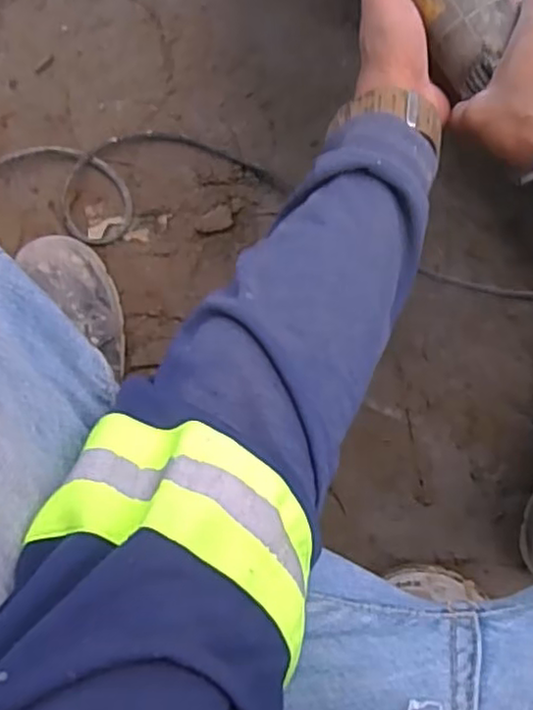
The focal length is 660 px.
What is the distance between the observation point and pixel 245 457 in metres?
0.264

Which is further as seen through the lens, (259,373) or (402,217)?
(402,217)

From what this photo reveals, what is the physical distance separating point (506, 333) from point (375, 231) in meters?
0.368

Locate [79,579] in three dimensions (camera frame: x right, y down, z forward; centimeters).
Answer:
(-5.7, 6.9, 22.2)

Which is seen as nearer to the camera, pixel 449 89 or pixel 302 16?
pixel 449 89

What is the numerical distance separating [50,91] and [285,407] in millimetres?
538

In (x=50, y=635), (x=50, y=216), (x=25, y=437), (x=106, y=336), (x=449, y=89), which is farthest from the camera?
(x=50, y=216)

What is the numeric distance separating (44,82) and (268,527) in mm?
598

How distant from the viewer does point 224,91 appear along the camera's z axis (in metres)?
0.667

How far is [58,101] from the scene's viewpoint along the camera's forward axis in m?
0.688

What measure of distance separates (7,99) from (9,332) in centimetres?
51.6

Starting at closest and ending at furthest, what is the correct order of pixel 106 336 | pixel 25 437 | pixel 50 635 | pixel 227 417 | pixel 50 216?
1. pixel 50 635
2. pixel 25 437
3. pixel 227 417
4. pixel 106 336
5. pixel 50 216

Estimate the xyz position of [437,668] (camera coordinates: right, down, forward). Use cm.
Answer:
(7.3, 13.2, 28.3)

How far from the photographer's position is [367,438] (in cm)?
66.1

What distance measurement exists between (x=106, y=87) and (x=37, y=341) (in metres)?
0.480

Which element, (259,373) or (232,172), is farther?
(232,172)

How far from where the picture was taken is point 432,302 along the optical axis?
65.6 centimetres

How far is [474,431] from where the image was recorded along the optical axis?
0.652 m

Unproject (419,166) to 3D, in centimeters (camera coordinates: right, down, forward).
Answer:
(8.7, -10.6, 35.8)

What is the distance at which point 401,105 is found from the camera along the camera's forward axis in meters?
0.365

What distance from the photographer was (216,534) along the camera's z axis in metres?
0.240

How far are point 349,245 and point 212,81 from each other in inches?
16.49

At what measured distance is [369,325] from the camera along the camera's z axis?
33.0 cm
